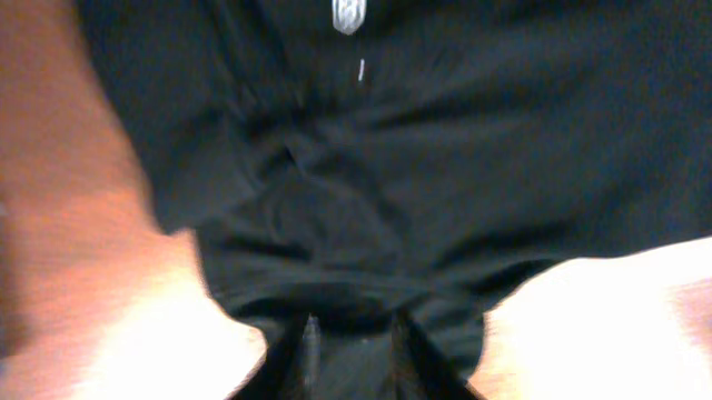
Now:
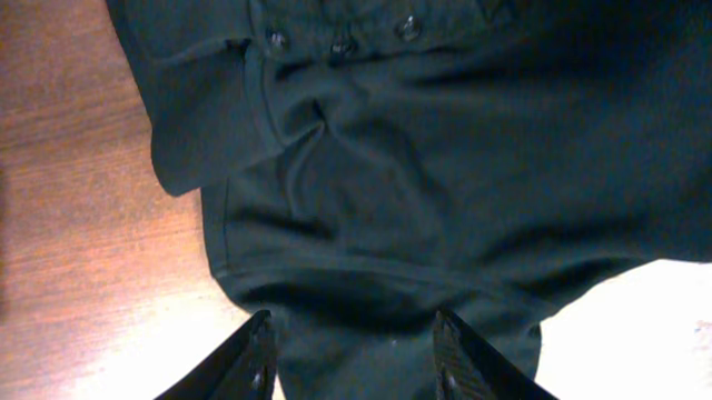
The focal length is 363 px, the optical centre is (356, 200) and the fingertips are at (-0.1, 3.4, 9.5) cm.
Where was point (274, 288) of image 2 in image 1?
[263, 302]
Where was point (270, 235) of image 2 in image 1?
[257, 259]
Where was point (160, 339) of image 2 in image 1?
[171, 349]
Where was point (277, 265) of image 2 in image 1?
[265, 283]
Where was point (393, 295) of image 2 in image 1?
[364, 300]
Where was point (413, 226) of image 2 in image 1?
[376, 243]
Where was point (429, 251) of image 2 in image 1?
[391, 263]
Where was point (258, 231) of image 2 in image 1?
[246, 257]
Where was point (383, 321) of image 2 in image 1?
[356, 323]
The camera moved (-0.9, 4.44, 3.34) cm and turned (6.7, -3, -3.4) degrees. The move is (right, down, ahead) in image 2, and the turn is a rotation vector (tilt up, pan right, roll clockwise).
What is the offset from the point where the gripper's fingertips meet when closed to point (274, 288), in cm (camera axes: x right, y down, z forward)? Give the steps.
Match in image 1: (263, 302)
Lens distortion: small
Corrected for the turn = (263, 302) rotated by (-6.7, 3, 3.4) degrees = (272, 343)
Disparity in y = 343 − 288 = 55 px
Pixels from centre = 343 − 200 = 143 px
Depth = (focal length × move down − pixels from centre × move ahead) ÷ disparity = (363 × 4.44 − 143 × 3.34) ÷ 55 = (1611.72 − 477.62) ÷ 55 = 1134.1 ÷ 55 = 20.6 cm
Right of the camera = (x − centre x) × depth ÷ focal length = (274 − 356) × 20.6 ÷ 363 = -4.7 cm
Down from the camera = (y − centre y) × depth ÷ focal length = (288 − 200) × 20.6 ÷ 363 = 5.0 cm
Offset = (right, down, depth) − fingertips = (-4.7, 5.0, 20.6) − (-0.1, 3.4, 9.5) = (-4.6, 1.6, 11.1) cm
If I closed now, would that point be between the fingertips? no
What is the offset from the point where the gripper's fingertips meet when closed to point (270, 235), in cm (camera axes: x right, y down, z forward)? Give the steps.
Match in image 1: (257, 259)
Lens distortion: small
Corrected for the turn = (257, 259) rotated by (-6.7, 3, 3.4) degrees = (270, 297)
Disparity in y = 297 − 235 = 62 px
Pixels from centre = 297 − 200 = 97 px
Depth = (focal length × move down − pixels from centre × move ahead) ÷ disparity = (363 × 4.44 − 97 × 3.34) ÷ 62 = (1611.72 − 323.98) ÷ 62 = 1287.74 ÷ 62 = 20.8 cm
Right of the camera = (x − centre x) × depth ÷ focal length = (270 − 356) × 20.8 ÷ 363 = -4.9 cm
Down from the camera = (y − centre y) × depth ÷ focal length = (235 − 200) × 20.8 ÷ 363 = 2.0 cm
Offset = (right, down, depth) − fingertips = (-4.9, 2.0, 20.8) − (-0.1, 3.4, 9.5) = (-4.8, -1.4, 11.3) cm
If I closed now, would that point be between the fingertips? no
